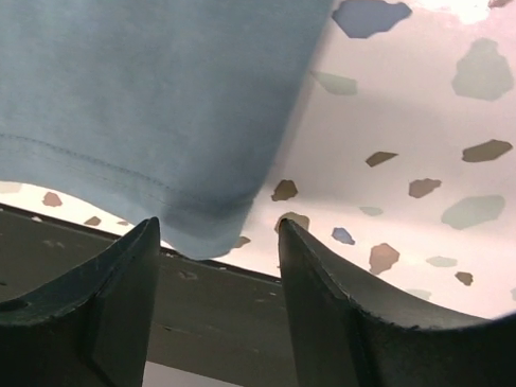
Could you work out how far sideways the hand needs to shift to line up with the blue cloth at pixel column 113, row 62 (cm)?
left 3.4 cm
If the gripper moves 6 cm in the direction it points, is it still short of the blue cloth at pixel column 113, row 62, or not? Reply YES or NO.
NO
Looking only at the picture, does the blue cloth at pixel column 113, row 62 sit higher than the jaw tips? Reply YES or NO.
YES
